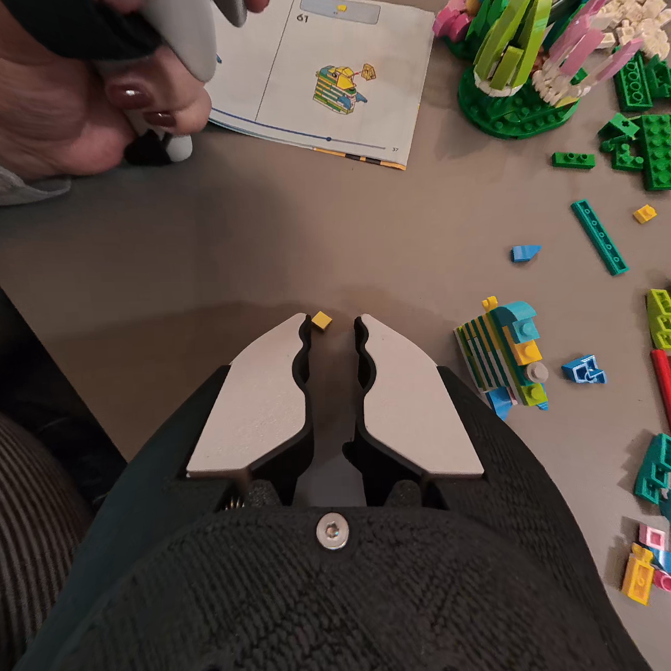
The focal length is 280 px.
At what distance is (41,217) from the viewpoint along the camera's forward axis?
159mm

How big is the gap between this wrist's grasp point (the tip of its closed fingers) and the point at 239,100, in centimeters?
15.6

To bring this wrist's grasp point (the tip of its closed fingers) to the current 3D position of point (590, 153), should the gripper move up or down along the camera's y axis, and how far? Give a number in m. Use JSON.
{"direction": "up", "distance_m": 0.106}

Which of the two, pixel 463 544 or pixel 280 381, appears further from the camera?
pixel 280 381

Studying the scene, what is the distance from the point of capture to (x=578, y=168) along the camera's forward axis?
0.17 m

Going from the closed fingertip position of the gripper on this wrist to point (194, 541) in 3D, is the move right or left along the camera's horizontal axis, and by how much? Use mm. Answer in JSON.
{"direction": "left", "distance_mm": 24}

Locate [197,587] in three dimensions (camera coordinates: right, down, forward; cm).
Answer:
(-2.1, 3.9, 4.3)

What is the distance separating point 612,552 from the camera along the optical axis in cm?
13.1

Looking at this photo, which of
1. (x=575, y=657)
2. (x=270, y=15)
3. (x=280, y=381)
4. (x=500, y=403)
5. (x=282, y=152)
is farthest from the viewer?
(x=270, y=15)

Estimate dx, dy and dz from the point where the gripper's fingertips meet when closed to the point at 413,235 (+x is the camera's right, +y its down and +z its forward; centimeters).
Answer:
(4.6, -4.9, 1.7)

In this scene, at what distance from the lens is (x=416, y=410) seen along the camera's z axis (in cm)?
7.9

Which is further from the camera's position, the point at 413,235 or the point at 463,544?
the point at 413,235

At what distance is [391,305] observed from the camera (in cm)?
15.3

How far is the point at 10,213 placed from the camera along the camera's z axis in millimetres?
158

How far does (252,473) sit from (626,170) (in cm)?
26.3

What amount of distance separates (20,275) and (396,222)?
0.21 metres

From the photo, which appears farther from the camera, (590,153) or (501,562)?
(590,153)

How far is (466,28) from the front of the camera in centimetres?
18.1

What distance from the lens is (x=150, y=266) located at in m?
0.15

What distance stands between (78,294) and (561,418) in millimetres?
260

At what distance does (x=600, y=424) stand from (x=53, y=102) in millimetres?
278

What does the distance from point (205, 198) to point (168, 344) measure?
87mm

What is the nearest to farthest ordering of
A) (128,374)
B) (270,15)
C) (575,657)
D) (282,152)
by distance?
(575,657)
(128,374)
(282,152)
(270,15)

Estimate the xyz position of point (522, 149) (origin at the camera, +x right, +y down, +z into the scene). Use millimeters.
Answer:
(117, -116, 176)

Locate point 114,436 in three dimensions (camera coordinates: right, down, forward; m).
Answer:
(-0.107, 0.049, 0.136)

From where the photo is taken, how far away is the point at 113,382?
5.57 inches

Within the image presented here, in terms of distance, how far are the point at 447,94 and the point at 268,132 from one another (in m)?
0.12
